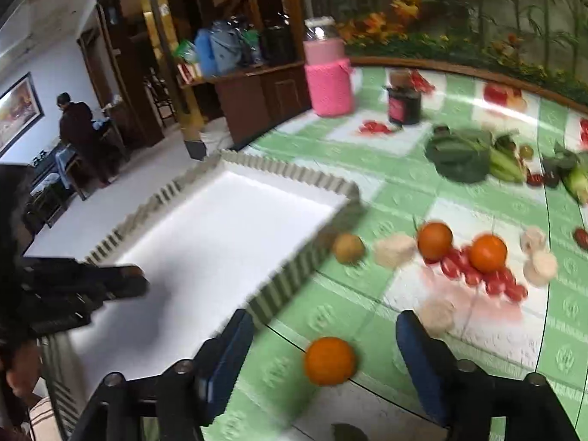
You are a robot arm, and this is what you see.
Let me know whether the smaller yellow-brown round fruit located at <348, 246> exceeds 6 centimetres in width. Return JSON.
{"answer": false}
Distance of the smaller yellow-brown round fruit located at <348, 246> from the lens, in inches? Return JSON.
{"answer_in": 8.0}
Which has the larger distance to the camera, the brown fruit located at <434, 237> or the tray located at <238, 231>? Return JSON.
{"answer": "tray"}
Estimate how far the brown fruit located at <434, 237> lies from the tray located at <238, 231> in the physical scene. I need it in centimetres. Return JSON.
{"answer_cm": 18.4}
